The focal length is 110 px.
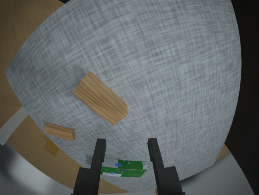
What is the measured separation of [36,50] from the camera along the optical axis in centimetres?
13.3

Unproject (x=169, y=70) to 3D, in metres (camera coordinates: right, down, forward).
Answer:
(0.068, -0.046, 0.171)

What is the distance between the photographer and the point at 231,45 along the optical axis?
14.4 cm

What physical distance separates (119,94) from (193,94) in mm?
148

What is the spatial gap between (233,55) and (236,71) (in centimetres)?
4.7

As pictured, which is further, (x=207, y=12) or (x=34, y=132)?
(x=34, y=132)

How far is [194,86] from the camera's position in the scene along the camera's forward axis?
0.612 ft

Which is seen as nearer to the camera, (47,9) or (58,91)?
(58,91)

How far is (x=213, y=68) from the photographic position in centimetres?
17.1

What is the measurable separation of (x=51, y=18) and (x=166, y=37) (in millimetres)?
196

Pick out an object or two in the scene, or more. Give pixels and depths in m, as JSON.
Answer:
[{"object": "box", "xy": [123, 168], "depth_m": 0.262}, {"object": "block", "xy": [100, 99], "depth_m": 0.152}]

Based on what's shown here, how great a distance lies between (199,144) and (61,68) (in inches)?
16.96

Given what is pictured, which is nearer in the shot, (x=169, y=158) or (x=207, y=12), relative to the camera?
(x=207, y=12)

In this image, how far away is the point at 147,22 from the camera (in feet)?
0.436

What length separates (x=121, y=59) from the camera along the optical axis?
0.158m

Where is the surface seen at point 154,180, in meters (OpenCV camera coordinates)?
(0.125, 0.408, 0.414)

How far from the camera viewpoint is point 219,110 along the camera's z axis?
226mm

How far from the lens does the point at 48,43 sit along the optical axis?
0.433 feet
